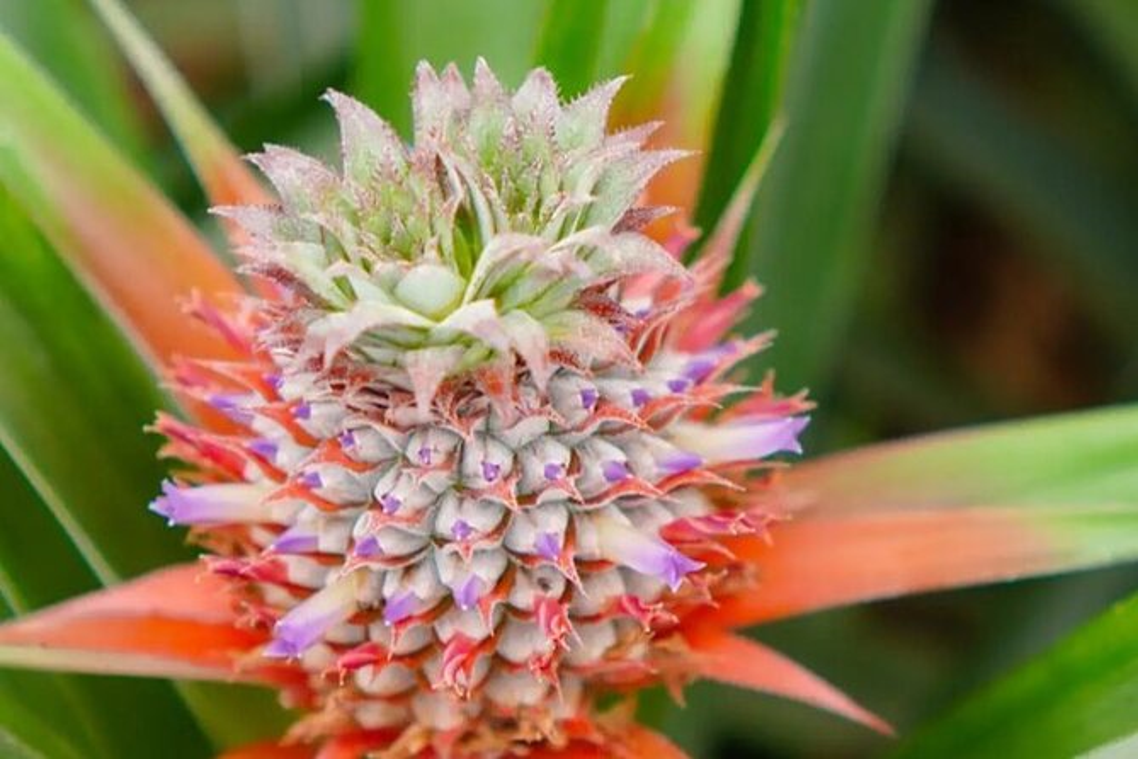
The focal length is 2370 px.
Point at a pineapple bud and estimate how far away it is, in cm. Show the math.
Position in the image: (470, 419)
Edge pixels: (460, 736), (480, 62)
Size in pixels = sqrt((480 - 460)**2 + (736 - 62)**2) = 674 px
True size ~ 7.7 cm
Depth = focal length * true size / size in pixels = 2370 * 7.7 / 674 = 27.1 cm
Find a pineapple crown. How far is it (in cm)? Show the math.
Position in the image: (463, 230)
Edge pixels: (252, 264), (664, 210)
Size in pixels = sqrt((664 - 252)**2 + (264 - 210)**2) = 416 px
True size ~ 4.6 cm
Depth = focal length * true size / size in pixels = 2370 * 4.6 / 416 = 26.2 cm
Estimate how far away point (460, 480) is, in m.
0.27
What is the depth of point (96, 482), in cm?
30.0
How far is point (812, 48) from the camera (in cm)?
35.7
